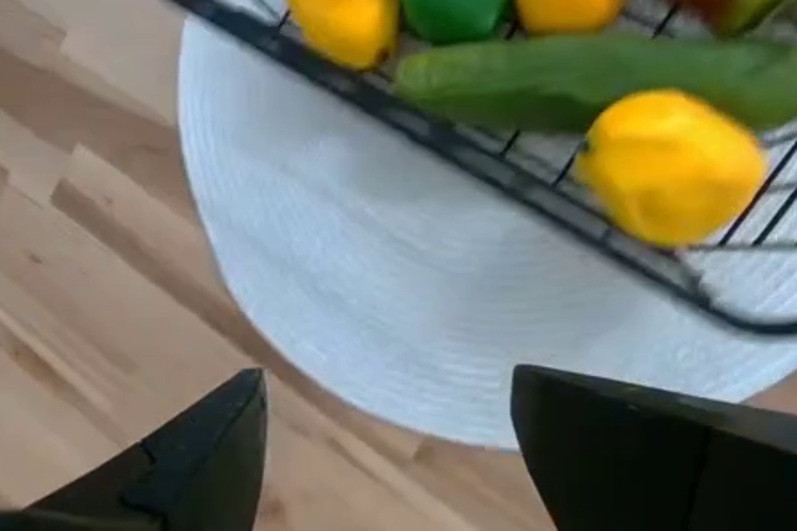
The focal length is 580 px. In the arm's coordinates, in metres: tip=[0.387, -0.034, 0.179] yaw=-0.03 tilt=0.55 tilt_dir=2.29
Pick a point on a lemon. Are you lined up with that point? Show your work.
Lemon: at (671, 163)
Where the gripper would land: (508, 342)
Error right in the picture ≈ 0.061 m
Error up in the picture ≈ 0.066 m
Picture right, in the arm's axes = (cos(yaw), sin(yaw)) = (cos(-0.03), sin(-0.03)) = (1.000, -0.030)
Picture up, in the arm's axes = (-sin(yaw), cos(yaw)) = (0.030, 1.000)
Move = error right × picture right + error up × picture up = 0.061 × (1.000, -0.030) + 0.066 × (0.030, 1.000) = (0.063, 0.064) m
Target = tip + move = (0.387, -0.034) + (0.063, 0.064) = (0.450, 0.030) m
Distance to move = √(0.063² + 0.064²) = 0.090 m
Lined up (within 0.02 m)? 0.090 ≥ 0.02, so no
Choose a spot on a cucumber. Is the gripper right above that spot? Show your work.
Cucumber: at (596, 77)
Where the gripper would land: (508, 342)
Error right in the picture ≈ 0.039 m
Error up in the picture ≈ 0.109 m
Picture right, in the arm's axes = (cos(yaw), sin(yaw)) = (cos(-0.03), sin(-0.03)) = (1.000, -0.030)
Picture up, in the arm's axes = (-sin(yaw), cos(yaw)) = (0.030, 1.000)
Move = error right × picture right + error up × picture up = 0.039 × (1.000, -0.030) + 0.109 × (0.030, 1.000) = (0.042, 0.108) m
Target = tip + move = (0.387, -0.034) + (0.042, 0.108) = (0.429, 0.074) m
Distance to move = √(0.042² + 0.108²) = 0.116 m
Lined up (within 0.02 m)? 0.116 ≥ 0.02, so no
